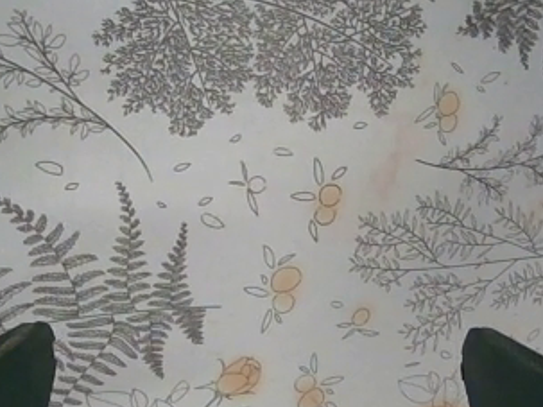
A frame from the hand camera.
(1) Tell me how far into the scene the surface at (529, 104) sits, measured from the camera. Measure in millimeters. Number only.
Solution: 301
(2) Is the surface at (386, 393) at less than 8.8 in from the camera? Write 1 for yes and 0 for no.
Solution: 0
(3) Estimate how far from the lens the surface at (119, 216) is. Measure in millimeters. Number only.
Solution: 237
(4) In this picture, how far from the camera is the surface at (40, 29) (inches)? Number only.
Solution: 8.3
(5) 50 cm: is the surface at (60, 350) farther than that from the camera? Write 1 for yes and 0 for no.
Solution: 0
